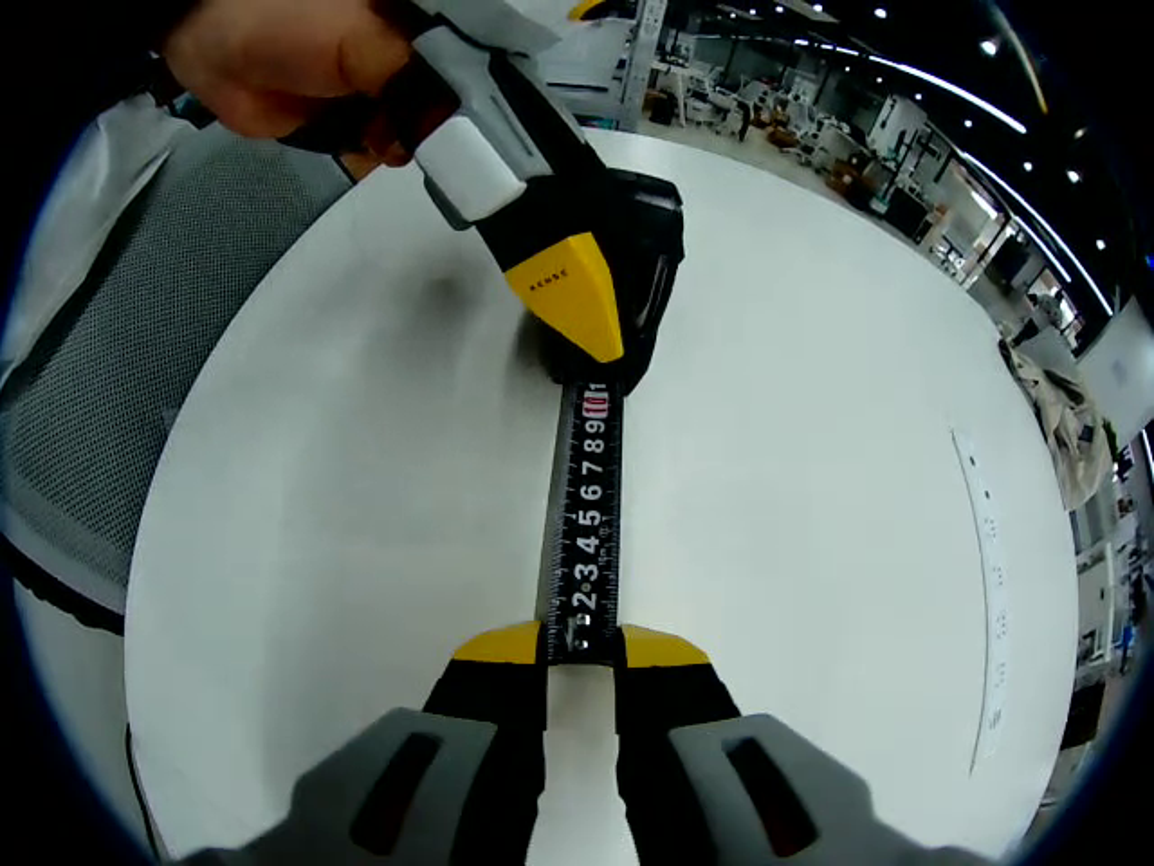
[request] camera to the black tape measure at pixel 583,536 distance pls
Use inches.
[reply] About 4.9 inches.
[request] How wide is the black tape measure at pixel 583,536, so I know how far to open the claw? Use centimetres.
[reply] It measures about 2.2 centimetres.
